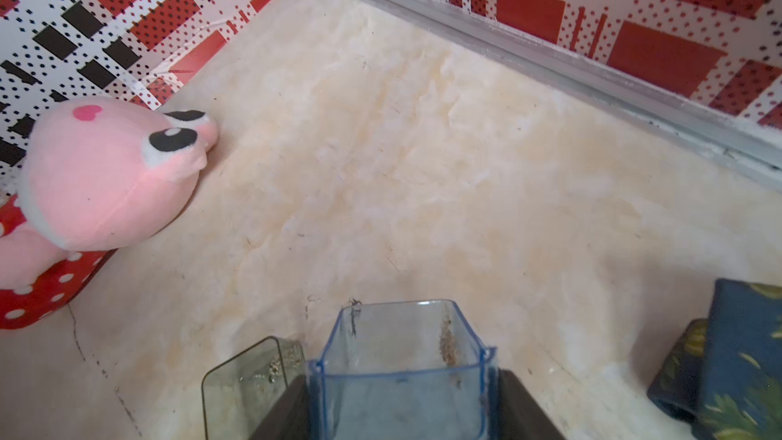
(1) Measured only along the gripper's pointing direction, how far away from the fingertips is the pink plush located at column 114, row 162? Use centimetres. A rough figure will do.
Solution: About 13cm.
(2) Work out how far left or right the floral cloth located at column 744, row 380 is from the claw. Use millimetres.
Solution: That's 123mm to the right.
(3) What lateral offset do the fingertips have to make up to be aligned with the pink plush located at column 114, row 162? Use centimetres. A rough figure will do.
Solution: Roughly 18cm to the left for the pink plush located at column 114, row 162.
